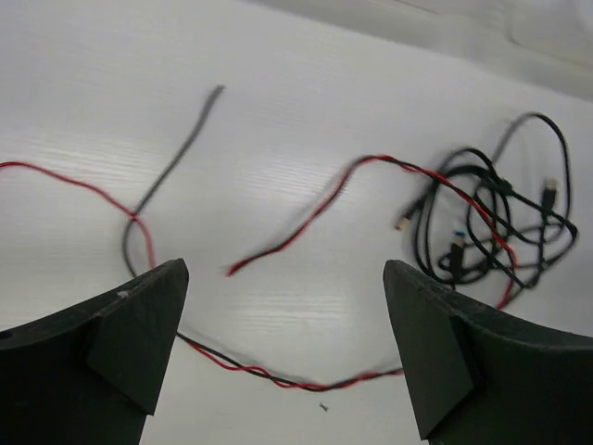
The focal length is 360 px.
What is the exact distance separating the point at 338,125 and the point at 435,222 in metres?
0.15

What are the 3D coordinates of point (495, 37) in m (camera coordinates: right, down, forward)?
(0.220, -0.213, 0.402)

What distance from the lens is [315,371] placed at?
0.36 meters

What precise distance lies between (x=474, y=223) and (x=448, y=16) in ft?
0.74

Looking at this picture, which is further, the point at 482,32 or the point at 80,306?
the point at 482,32

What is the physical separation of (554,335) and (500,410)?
2.0 cm

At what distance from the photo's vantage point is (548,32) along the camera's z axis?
16.52 inches

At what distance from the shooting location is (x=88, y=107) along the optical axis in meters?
0.28

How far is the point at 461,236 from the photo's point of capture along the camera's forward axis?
0.40 meters

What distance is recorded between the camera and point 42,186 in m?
0.27

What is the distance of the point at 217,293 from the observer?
0.32 metres

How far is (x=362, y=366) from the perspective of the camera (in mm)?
377

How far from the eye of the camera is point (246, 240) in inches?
12.80

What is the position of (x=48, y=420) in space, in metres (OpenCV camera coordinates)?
(-0.049, 0.038, 0.070)

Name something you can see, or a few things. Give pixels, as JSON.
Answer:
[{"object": "black cable", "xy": [491, 222]}, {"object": "red cable", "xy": [294, 235]}]

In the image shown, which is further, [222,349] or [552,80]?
[552,80]

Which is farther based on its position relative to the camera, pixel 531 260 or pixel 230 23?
pixel 531 260

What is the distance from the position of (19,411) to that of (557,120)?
1.827 feet
